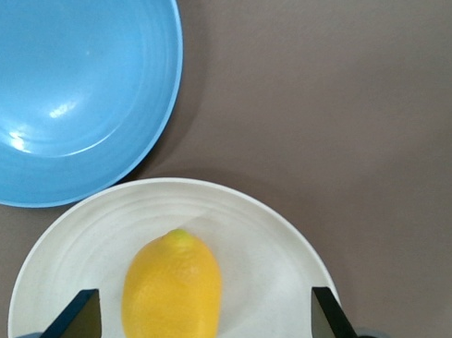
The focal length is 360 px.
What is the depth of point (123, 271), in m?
0.25
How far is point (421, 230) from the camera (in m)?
0.25
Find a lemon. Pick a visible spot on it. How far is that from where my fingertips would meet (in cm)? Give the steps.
Where the fingertips would meet: pixel (206, 294), depth ≈ 16.4 cm
Lemon: pixel (170, 305), depth ≈ 19.6 cm
Forward = object depth - fingertip depth = 19.6 - 16.4 = 3.2 cm
Right of the fingertips ≈ -2.2 cm
Down from the fingertips ≈ 1.8 cm
Distance = √(forward² + right² + down²) = √(3.2² + (-2.2)² + 1.8²) = 4.3 cm
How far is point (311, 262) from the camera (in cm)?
22.4
